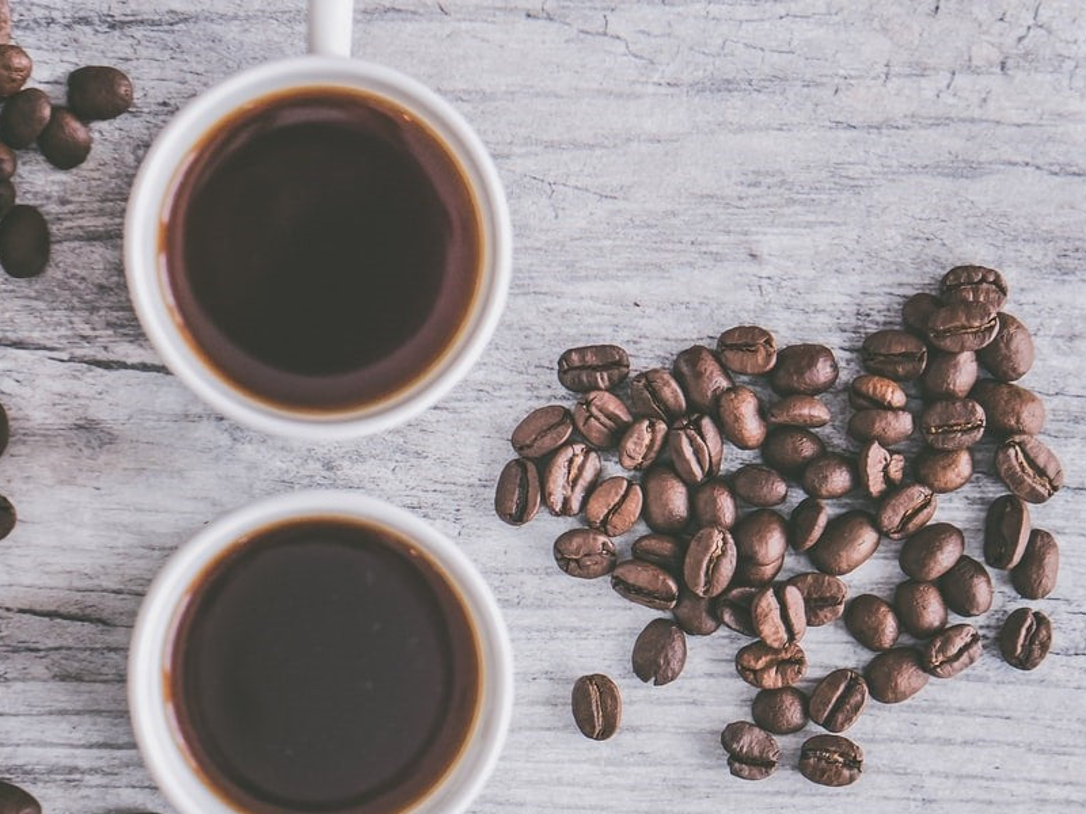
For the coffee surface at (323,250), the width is 5.3 centimeters.
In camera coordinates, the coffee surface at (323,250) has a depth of 31.7 centimeters.
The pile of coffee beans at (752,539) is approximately 10.2 centimeters in width.
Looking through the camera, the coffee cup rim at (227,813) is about 31.1 centimeters away.
